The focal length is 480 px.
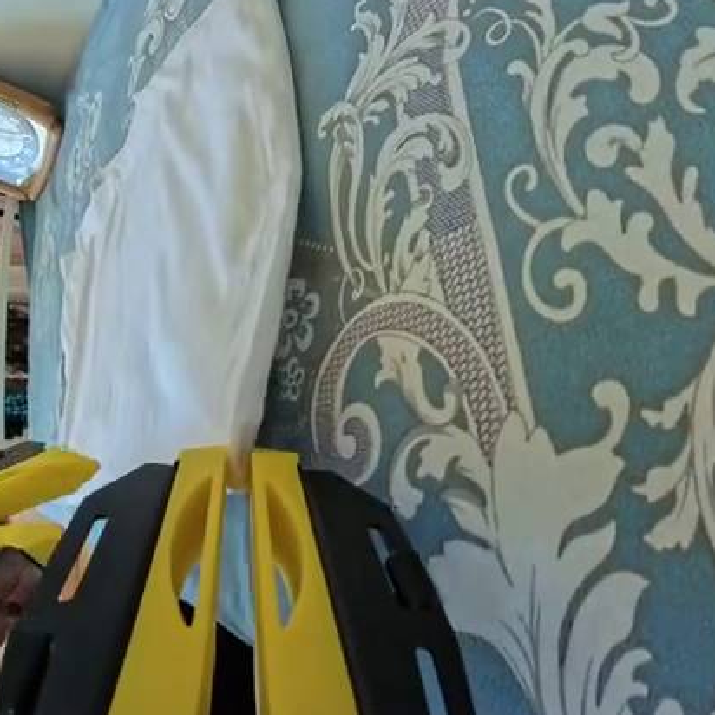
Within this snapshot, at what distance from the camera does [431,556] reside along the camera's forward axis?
0.559ft

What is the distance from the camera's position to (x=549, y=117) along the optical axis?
0.160 m

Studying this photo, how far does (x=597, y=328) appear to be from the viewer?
14.2cm

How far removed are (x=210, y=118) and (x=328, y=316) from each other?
8.16 inches

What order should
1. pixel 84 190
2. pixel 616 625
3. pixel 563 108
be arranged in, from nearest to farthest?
pixel 616 625 → pixel 563 108 → pixel 84 190

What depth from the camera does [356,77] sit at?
0.793 feet

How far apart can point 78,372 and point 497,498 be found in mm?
614

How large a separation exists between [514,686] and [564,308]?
0.394 ft

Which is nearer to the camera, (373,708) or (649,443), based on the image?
(373,708)

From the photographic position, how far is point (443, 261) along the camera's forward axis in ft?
0.628

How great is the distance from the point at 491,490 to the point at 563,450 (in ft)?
0.094

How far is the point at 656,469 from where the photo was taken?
0.122 meters

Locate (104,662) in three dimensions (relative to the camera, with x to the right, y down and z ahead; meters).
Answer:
(-0.035, 0.043, 0.053)

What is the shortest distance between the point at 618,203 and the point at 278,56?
243mm

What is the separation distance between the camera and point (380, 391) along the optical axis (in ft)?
0.677

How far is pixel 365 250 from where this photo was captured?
0.226m

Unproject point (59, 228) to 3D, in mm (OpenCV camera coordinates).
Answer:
(-648, -326, 959)

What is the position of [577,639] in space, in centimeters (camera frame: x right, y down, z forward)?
(7.0, 7.7, 12.4)

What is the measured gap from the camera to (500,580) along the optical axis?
148 millimetres

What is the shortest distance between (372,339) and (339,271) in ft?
0.143

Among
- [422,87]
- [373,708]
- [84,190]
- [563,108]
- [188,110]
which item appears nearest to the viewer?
[373,708]

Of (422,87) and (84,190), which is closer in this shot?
(422,87)

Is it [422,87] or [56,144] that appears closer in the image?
[422,87]
